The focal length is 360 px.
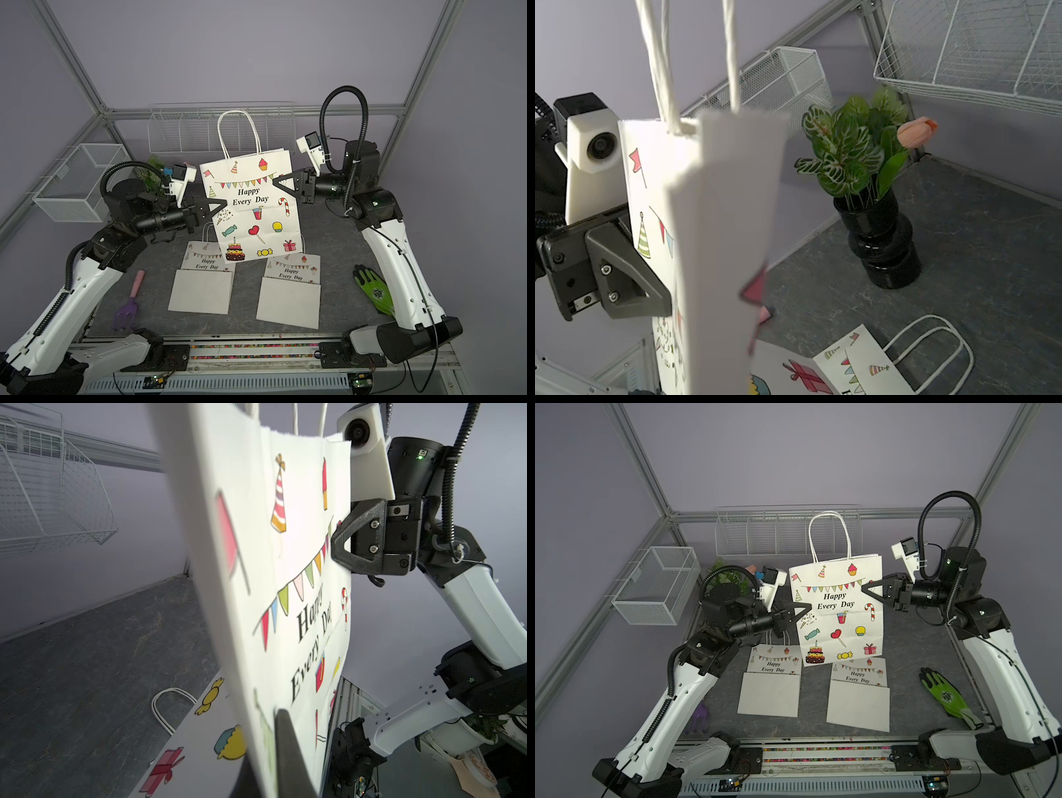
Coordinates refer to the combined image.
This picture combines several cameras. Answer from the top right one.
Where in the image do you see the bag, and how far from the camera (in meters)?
(721, 293), 0.055 meters

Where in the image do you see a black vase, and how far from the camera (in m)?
(885,245), 0.651 m

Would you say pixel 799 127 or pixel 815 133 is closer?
pixel 815 133

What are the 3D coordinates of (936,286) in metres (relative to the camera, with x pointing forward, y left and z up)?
(0.674, -0.215, -0.140)

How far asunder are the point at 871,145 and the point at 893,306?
0.27 m

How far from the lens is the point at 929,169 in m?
0.90

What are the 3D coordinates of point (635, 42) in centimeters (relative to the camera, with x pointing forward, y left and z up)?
(62.8, 30.0, 26.9)

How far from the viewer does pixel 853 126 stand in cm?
57.1

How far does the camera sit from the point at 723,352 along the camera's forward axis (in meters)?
0.06

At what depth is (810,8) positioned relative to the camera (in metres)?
0.76

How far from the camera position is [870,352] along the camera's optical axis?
1.983 ft

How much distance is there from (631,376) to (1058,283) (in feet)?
2.61

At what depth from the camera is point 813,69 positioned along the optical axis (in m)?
0.65

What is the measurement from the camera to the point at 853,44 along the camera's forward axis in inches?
32.62

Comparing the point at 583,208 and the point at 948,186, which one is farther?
the point at 948,186

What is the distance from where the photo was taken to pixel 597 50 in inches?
23.66

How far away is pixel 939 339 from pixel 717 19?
2.066 feet

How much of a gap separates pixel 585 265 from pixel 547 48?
0.55 meters

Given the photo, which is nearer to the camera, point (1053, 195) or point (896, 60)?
point (1053, 195)
